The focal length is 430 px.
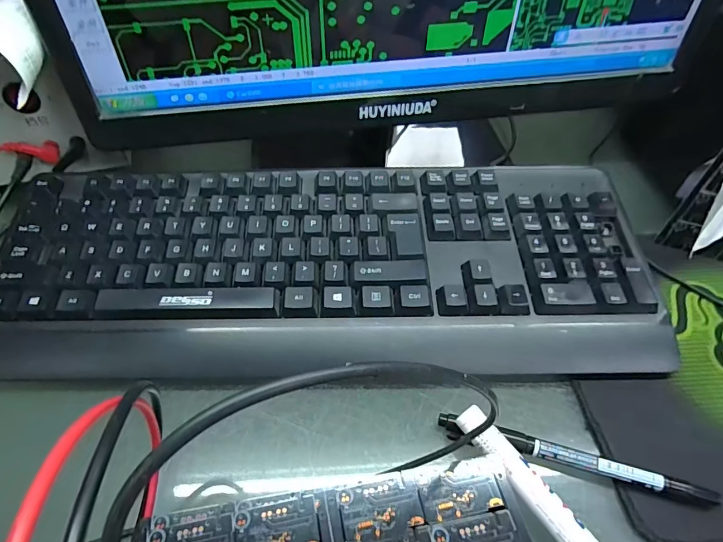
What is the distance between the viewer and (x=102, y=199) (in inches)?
11.85

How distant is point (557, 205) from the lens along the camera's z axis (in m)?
0.314

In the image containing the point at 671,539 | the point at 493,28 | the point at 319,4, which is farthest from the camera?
the point at 493,28

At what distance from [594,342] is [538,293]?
45 millimetres

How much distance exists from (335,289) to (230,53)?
6.68 inches

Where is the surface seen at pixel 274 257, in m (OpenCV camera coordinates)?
(-0.058, -0.008, 0.280)

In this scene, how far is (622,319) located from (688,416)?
0.217ft

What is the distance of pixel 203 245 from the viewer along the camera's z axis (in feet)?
0.929

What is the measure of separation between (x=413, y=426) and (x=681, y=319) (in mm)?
205

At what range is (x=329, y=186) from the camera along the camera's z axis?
1.035 ft

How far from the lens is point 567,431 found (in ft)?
0.825

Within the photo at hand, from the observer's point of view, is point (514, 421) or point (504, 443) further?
point (514, 421)

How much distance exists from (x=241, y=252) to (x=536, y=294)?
0.192m

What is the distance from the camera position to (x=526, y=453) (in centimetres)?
23.3

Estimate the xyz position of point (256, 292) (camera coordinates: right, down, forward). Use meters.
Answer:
(-0.067, 0.014, 0.265)

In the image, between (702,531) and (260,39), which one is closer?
(702,531)

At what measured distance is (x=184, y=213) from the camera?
0.297 metres

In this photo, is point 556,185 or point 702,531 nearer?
point 702,531

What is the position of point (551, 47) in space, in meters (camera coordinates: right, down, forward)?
(0.131, -0.154, 0.314)

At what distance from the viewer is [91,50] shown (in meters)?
0.268

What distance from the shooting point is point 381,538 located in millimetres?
180

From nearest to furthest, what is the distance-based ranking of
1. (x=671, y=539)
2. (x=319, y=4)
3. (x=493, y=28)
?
1. (x=671, y=539)
2. (x=319, y=4)
3. (x=493, y=28)

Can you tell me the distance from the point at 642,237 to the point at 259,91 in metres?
0.315
